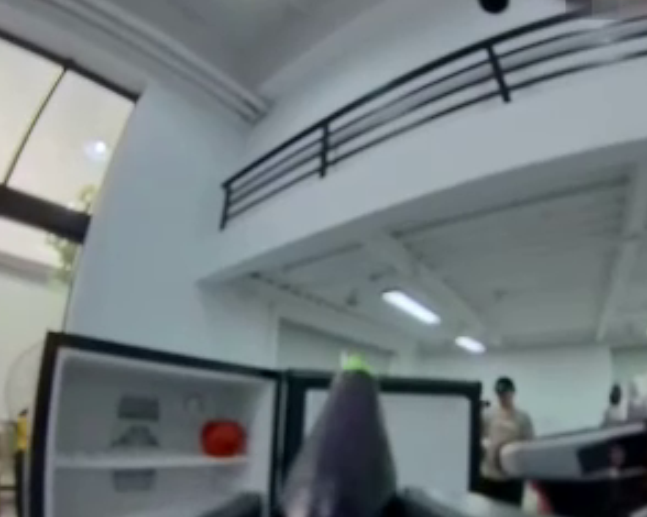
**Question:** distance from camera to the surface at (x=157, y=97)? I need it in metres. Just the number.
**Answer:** 3.74

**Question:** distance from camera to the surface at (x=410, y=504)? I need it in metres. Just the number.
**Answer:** 0.08

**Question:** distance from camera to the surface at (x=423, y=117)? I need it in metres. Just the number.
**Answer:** 2.44

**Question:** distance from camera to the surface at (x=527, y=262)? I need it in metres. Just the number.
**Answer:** 3.04

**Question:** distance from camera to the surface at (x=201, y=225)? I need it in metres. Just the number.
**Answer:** 3.76

